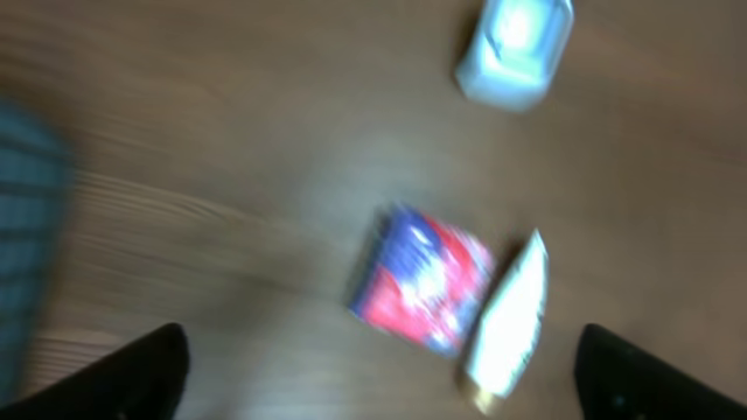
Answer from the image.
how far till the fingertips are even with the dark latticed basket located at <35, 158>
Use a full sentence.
Measured along the approach axis, the fingertips are short of the dark latticed basket located at <35, 158> by 24.8 centimetres.

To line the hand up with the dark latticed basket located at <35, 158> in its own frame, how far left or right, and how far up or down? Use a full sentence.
In the gripper's own frame, pointing the fingers straight at the dark latticed basket located at <35, 158> calls for a shift of 30.2 centimetres to the left and 3.2 centimetres down.

